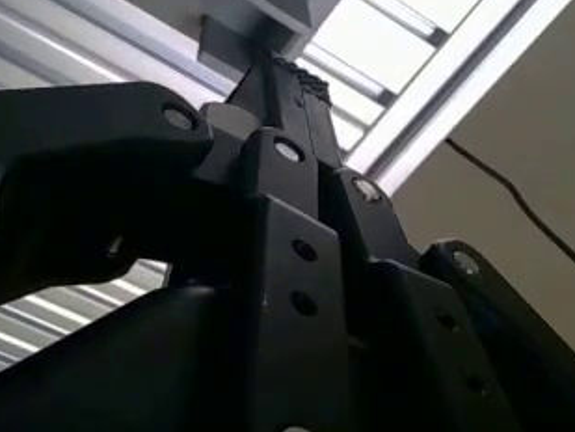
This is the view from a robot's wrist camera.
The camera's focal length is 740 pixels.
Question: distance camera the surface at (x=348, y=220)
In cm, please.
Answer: 11.5 cm.

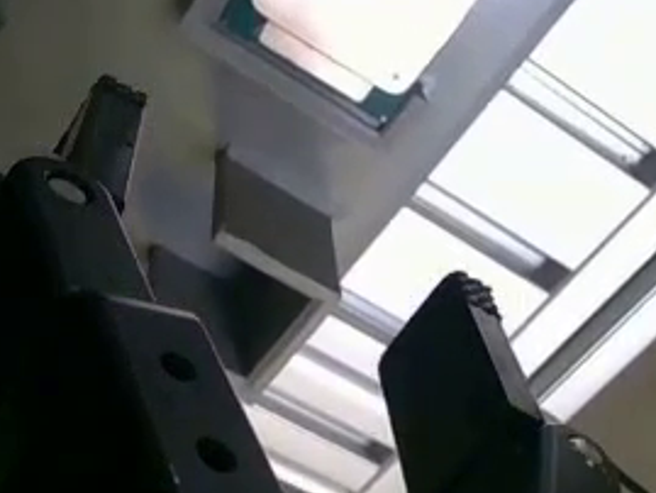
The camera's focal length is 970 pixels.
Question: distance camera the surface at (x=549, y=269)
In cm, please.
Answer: 27.5 cm.

